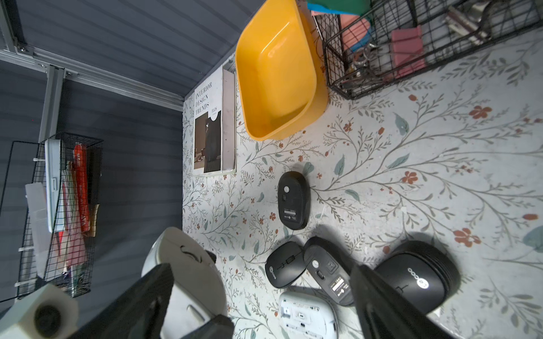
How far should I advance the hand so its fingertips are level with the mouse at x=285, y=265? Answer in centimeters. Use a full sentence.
In the gripper's forward direction, the gap from the tips to the mouse at x=285, y=265 measures 17 centimeters.

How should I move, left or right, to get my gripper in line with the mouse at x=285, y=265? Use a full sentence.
In the photo, the mouse at x=285, y=265 is found to the right of the gripper.

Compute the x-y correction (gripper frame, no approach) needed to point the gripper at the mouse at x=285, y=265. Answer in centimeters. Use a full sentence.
The alignment correction needed for the mouse at x=285, y=265 in the gripper frame is 4 centimeters right and 21 centimeters down.

